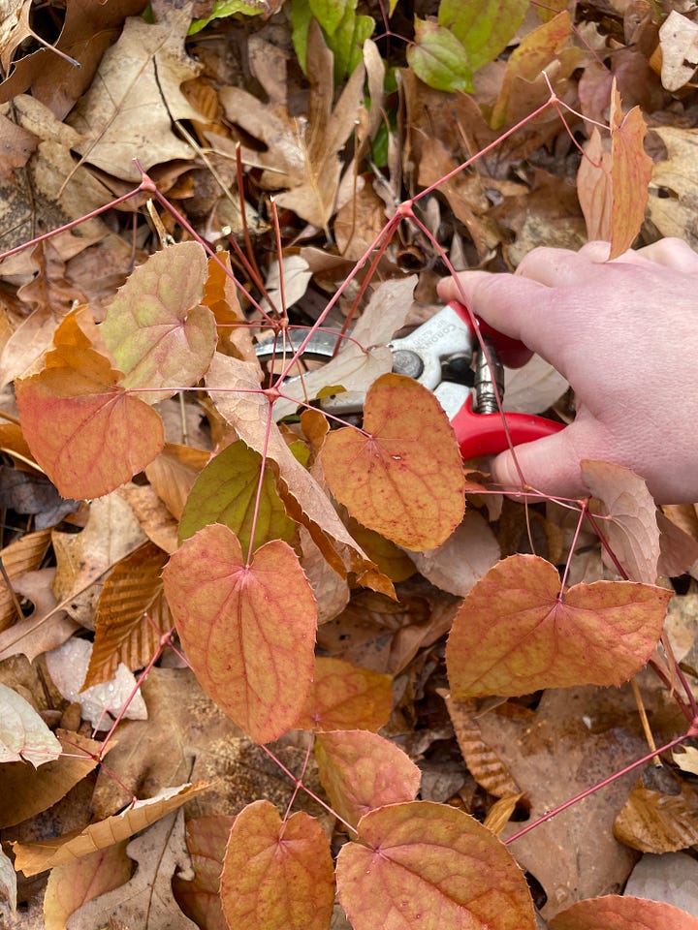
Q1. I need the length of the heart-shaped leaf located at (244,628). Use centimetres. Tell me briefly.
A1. around 8.3 centimeters

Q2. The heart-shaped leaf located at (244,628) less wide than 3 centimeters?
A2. Nope.

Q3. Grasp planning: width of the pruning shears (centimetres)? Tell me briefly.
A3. Probably around 6.9 centimeters.

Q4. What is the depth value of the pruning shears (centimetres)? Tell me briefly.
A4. Somewhere near 57.4 centimeters.

